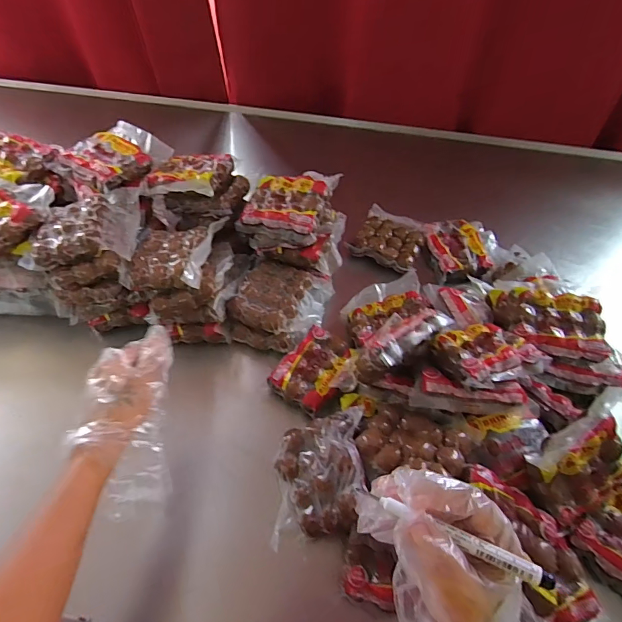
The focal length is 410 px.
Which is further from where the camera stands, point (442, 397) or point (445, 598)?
point (442, 397)

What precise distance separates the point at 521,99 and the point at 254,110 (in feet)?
2.679

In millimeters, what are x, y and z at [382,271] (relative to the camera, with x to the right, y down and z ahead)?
(130, -71, 747)

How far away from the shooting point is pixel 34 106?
3.836 ft

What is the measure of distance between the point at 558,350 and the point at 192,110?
1.084 m

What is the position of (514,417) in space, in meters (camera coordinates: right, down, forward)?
(0.256, 0.134, 0.518)

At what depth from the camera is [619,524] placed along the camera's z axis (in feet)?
1.628

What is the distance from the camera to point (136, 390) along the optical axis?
1.312 ft

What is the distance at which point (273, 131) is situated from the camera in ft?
3.815

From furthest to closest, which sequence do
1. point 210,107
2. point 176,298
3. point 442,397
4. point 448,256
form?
point 210,107 → point 448,256 → point 176,298 → point 442,397

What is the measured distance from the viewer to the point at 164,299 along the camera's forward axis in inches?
22.60

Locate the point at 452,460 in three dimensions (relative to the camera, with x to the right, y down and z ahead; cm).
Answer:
(15.7, 16.6, 45.7)

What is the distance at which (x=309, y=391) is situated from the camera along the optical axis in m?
0.569

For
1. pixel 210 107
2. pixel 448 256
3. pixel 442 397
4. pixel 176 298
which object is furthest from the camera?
pixel 210 107

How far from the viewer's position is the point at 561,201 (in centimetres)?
105.6

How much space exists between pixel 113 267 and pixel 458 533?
0.523 meters

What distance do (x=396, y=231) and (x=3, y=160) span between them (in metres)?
0.671

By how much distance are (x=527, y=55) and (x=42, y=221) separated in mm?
1334

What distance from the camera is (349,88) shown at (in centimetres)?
103.1

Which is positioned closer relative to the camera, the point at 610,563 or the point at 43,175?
the point at 610,563

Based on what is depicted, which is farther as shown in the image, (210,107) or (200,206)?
(210,107)

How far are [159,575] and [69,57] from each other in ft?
4.184

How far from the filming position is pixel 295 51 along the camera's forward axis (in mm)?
1011
